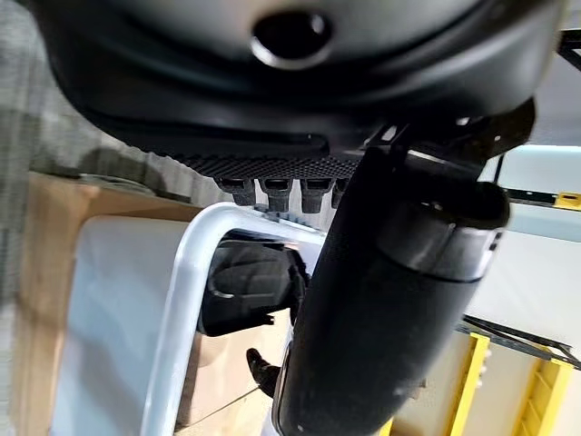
**how far the surface at (178, 29) from the surface at (553, 24)
A) 5.5 cm
B) 25.6 cm
C) 11.9 cm**
A

**Depth reading at the surface at (553, 24)?
A) 5.9 cm
B) 3.9 cm**
B

**Distance from camera to the surface at (298, 379): does it exceed 20 cm?
A) No
B) Yes**
A

**Work out how far the surface at (340, 189) is from the camera's viewpoint.
A) 2.5 cm
B) 5.4 cm
C) 11.8 cm
D) 1.2 cm**
C

**Is the surface at (178, 29) farther from the camera than the surface at (31, 55), or is it the other way around?
A) the surface at (178, 29)
B) the surface at (31, 55)**
B

**Distance of the surface at (261, 172) from the lens?
A) 8.6 cm
B) 2.3 cm
C) 5.5 cm
D) 3.6 cm**
A

